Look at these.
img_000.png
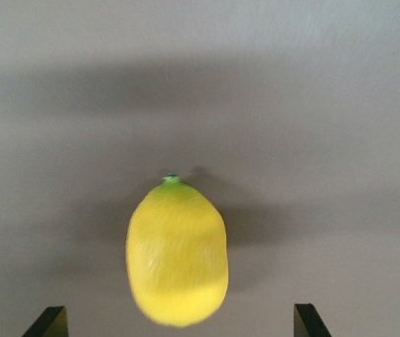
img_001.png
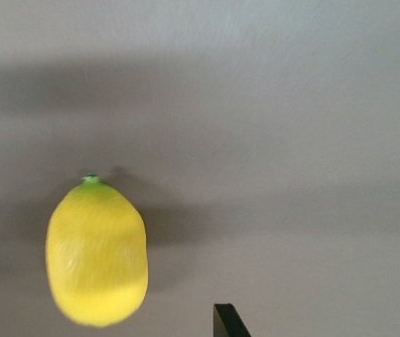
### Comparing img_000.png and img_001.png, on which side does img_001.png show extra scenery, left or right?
right

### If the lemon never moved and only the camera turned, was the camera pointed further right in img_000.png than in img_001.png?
no

